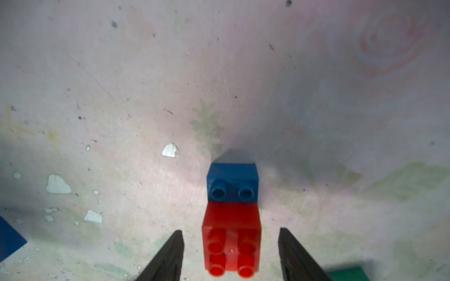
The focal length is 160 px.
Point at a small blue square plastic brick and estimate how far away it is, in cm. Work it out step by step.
Location: (232, 179)
Opposite edges: (206, 182), (258, 183)
Span in pixels = √((258 − 206)² + (183 − 182)²) = 52 px
Physical span ≈ 3.1 cm
Depth = focal length × physical span ÷ span in pixels = 160 × 3.1 ÷ 52 = 9.5 cm
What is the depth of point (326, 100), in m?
0.10
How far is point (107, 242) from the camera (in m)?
0.15
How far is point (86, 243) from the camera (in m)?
0.15
